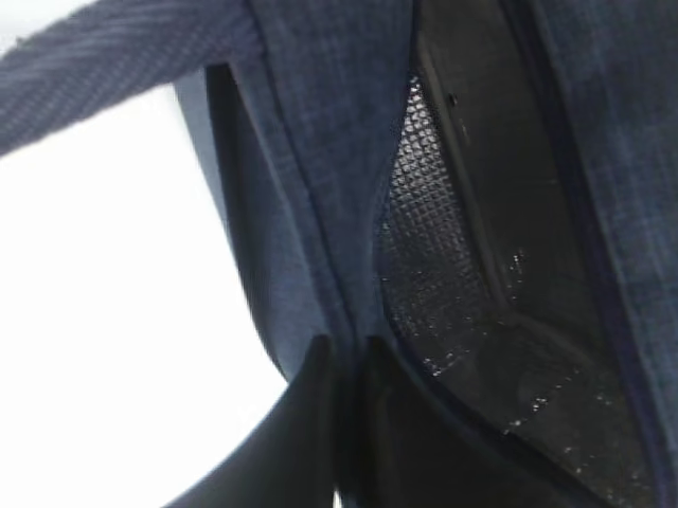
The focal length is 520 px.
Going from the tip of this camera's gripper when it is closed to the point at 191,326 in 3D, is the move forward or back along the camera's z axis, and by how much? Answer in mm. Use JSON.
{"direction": "forward", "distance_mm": 75}

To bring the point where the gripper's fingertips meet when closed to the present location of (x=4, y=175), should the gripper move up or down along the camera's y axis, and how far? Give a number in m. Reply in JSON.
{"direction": "up", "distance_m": 0.053}

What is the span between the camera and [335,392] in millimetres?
92

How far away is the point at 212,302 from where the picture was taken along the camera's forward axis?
19.6 cm

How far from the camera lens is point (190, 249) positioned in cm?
19.3

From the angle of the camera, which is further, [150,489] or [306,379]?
[150,489]

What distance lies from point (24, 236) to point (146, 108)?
2.40 inches

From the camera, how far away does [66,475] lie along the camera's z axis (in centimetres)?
19.1

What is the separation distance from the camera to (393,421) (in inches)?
3.22

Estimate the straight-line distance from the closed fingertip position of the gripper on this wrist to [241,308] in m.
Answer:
0.087

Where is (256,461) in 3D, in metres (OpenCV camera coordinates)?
(-0.011, 0.031, 0.072)

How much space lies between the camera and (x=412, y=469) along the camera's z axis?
0.069 metres

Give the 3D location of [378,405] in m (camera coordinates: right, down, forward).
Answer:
(0.007, 0.028, 0.087)

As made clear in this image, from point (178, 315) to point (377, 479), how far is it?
14.2 centimetres

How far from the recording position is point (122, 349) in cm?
19.1

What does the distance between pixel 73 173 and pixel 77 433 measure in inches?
3.70

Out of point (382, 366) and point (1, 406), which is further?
point (1, 406)

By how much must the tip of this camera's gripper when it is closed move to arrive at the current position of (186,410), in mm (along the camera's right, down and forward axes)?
(-60, 34, 77)

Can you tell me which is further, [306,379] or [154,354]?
[154,354]

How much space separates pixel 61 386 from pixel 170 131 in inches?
3.91

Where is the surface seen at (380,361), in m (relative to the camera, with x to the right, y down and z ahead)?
(0.008, 0.024, 0.101)

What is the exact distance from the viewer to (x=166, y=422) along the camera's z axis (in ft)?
0.645

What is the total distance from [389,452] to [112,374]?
14.9cm

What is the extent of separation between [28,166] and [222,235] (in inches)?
2.71

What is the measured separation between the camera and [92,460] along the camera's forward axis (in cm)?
19.2
